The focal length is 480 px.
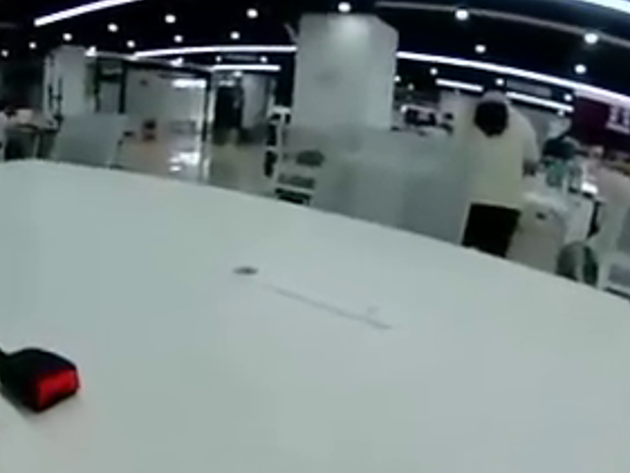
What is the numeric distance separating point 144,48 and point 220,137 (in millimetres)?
1763

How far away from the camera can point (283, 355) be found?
0.504 m

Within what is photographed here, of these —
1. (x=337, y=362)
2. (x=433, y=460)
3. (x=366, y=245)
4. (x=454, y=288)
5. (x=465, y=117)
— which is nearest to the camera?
(x=433, y=460)

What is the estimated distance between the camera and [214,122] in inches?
232.10

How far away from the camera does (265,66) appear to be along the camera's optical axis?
5856mm

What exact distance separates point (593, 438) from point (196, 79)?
242.80 inches

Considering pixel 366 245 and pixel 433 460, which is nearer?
pixel 433 460

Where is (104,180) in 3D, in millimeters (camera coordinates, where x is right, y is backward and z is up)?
(-671, -1421, 195)

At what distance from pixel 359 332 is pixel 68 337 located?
35.4 cm

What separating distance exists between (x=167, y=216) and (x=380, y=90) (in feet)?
14.746

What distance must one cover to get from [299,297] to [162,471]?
16.01 inches

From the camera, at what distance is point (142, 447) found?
317 mm

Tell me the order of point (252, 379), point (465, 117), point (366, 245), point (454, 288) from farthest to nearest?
point (465, 117) > point (366, 245) > point (454, 288) > point (252, 379)

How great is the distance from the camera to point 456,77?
6.013 m

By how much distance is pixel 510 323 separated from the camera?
0.719 metres

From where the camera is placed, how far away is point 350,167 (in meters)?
1.400

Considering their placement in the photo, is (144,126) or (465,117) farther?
(144,126)

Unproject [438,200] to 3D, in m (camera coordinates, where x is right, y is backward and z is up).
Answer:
(0.344, -1.283, 0.103)

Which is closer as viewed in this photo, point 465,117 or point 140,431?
point 140,431

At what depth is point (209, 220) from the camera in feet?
3.489

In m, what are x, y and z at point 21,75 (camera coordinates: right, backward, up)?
(-3.934, -5.449, 2.424)

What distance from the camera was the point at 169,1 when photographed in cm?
555.4

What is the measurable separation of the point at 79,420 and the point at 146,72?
6296mm
